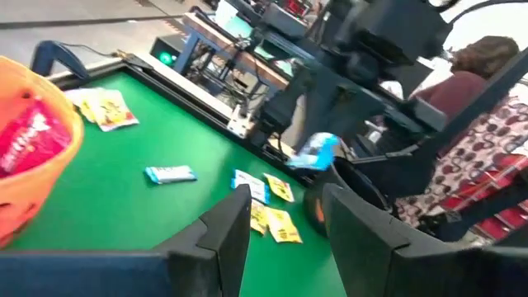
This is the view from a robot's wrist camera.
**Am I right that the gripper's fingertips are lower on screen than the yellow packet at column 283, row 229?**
no

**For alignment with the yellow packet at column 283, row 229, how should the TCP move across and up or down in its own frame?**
right 0.9 inches; down 10.6 inches

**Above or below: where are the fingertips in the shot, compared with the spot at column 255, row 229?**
above

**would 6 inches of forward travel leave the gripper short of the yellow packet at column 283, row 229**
yes

